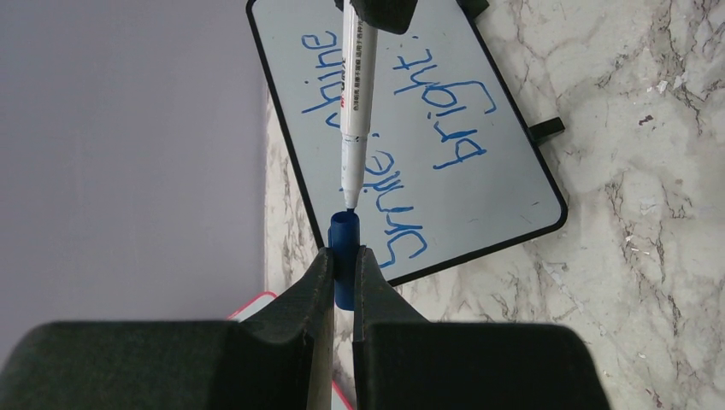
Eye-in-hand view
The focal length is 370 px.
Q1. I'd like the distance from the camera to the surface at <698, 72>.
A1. 10.4 in

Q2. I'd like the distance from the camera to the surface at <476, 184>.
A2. 12.2 in

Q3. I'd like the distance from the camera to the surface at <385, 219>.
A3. 11.5 in

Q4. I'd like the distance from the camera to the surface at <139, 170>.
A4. 23.6 in

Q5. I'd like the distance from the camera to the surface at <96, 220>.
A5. 22.1 in

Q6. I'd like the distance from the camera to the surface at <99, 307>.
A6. 22.4 in

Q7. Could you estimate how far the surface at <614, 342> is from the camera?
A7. 12.1 in

